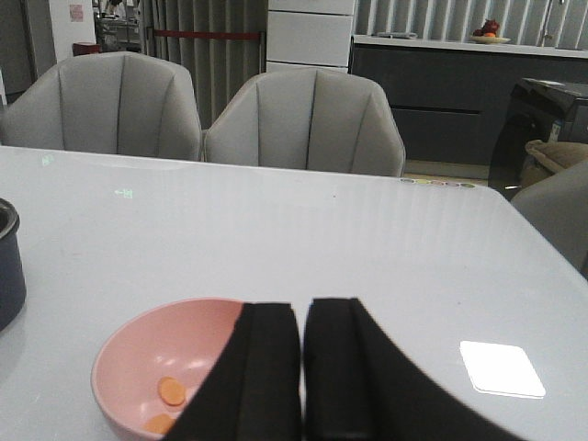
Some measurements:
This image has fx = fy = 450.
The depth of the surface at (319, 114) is 114 cm.
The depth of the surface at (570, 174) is 75 cm.
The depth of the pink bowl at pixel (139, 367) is 33 cm.
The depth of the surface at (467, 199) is 78 cm.
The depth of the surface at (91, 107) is 117 cm.
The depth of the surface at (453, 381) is 38 cm.
